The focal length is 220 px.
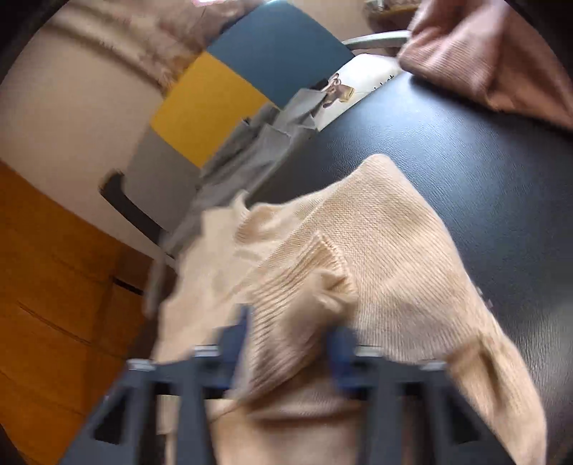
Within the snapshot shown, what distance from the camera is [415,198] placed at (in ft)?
0.394

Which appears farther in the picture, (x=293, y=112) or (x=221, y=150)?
(x=221, y=150)

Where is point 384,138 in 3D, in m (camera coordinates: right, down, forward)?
(0.102, -0.115, 0.189)

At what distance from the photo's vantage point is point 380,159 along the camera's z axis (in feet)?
0.491

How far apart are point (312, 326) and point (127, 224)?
1502 millimetres

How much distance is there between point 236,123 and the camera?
687 mm

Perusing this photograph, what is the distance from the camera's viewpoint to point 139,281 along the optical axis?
3.791ft

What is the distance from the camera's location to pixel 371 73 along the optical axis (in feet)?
1.391

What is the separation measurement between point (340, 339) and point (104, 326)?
127.4 centimetres

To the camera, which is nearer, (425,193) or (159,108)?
(425,193)

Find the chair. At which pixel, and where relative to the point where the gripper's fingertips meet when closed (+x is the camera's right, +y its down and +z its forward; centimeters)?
(229, 89), offset (-19.9, -60.9, 48.3)

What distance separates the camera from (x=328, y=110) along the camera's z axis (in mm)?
484

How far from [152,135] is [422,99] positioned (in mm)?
925

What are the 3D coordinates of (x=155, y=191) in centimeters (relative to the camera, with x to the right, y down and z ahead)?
(-57.7, -26.5, 83.6)

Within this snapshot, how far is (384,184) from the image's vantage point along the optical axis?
0.452 feet

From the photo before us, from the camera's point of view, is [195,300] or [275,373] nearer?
[275,373]

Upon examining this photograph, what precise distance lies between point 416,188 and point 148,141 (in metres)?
0.969

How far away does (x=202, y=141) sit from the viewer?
72.0 centimetres
